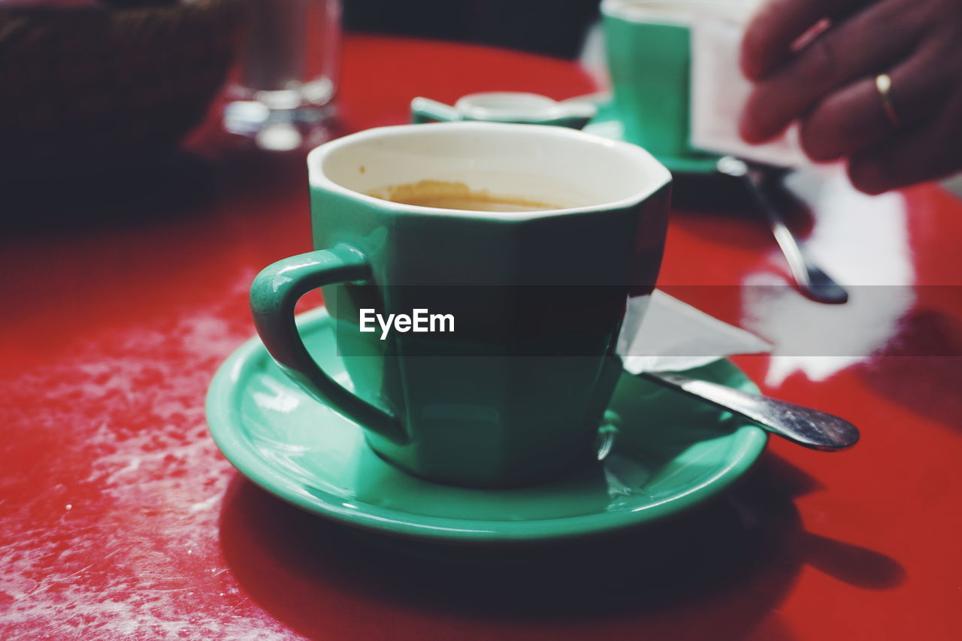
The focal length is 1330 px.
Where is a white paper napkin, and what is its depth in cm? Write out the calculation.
Location: (677, 336)
Endpoints: (621, 332), (769, 346)
Span in pixels = sqrt((769 - 621)^2 + (346 - 332)^2) = 149 px
Real span: about 4.3 cm
Distance = focal length * real span / span in pixels = 1330 * 4.3 / 149 = 38.4 cm
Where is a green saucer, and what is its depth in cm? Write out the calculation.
Location: (407, 506)
Endpoints: (215, 439), (742, 475)
Span in pixels = sqrt((742 - 215)^2 + (475 - 439)^2) = 528 px
Real span: about 13.3 cm
Distance = focal length * real span / span in pixels = 1330 * 13.3 / 528 = 33.5 cm
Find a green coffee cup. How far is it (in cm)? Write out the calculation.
Location: (479, 281)
Endpoints: (312, 394), (664, 168)
Span in pixels = sqrt((664 - 312)^2 + (394 - 168)^2) = 418 px
Real span: about 10.2 cm
Distance = focal length * real span / span in pixels = 1330 * 10.2 / 418 = 32.5 cm
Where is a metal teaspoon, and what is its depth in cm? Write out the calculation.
Location: (768, 412)
Endpoints: (642, 372), (856, 441)
Span in pixels = sqrt((856 - 642)^2 + (441 - 372)^2) = 225 px
Real span: about 5.7 cm
Distance = focal length * real span / span in pixels = 1330 * 5.7 / 225 = 33.7 cm
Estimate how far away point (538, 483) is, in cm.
33.7
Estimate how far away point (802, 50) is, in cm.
51.4
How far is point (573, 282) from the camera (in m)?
0.31
